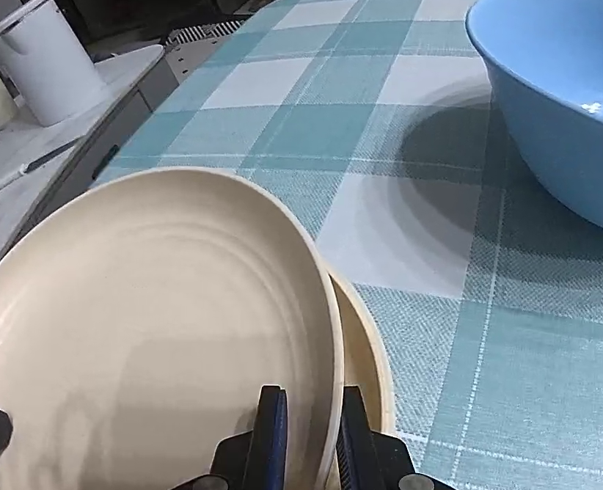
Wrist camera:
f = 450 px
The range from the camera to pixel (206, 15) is 1794 mm.
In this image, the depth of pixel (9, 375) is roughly 164 mm.
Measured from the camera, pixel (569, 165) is 142 mm away.
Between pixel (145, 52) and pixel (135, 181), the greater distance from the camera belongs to pixel (145, 52).
